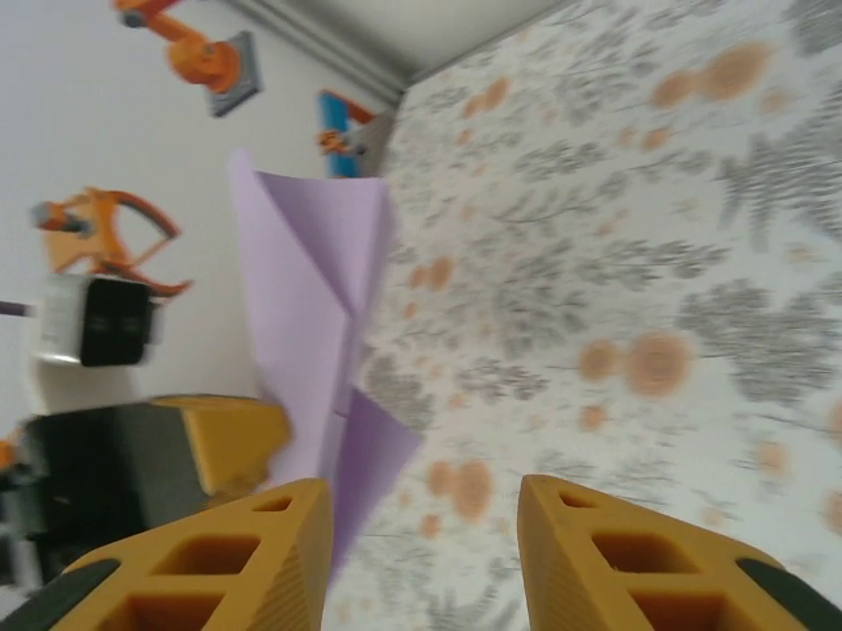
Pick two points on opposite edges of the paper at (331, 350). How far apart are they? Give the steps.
Real size ≈ 15.7 cm
Opposite edges: (308, 180), (356, 535)
Size in pixels = √((356 - 308)² + (535 - 180)²) = 358 px
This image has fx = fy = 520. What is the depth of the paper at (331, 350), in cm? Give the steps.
Depth = focal length · real size / size in pixels = 520 · 15.7 / 358 = 22.8 cm
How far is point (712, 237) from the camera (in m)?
0.307
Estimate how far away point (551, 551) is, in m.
0.073
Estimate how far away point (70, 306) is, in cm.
23.2
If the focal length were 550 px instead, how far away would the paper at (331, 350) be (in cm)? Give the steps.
Depth = focal length · real size / size in pixels = 550 · 15.7 / 358 = 24.1 cm
